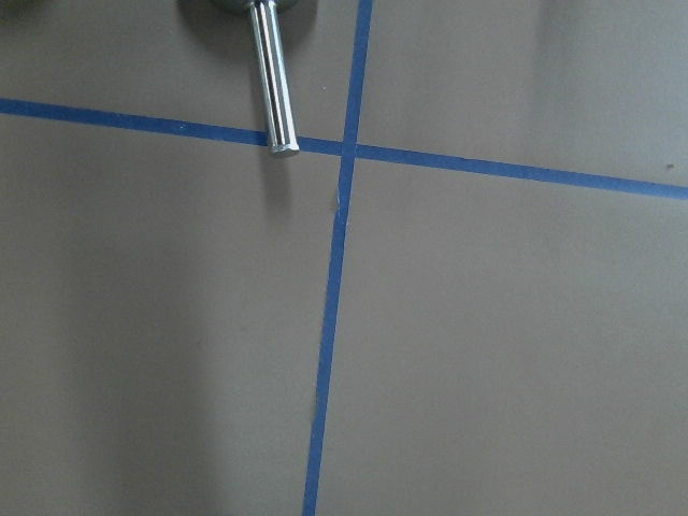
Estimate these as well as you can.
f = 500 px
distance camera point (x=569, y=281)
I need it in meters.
I'd say 0.394 meters.
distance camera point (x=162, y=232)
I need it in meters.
I'd say 0.351 meters.
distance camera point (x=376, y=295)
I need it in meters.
I'd say 0.375 meters.
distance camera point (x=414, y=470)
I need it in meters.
I'd say 0.388 meters.
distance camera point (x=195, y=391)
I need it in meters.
I'd say 0.362 meters.
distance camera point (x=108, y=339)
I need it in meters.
I'd say 0.351 meters.
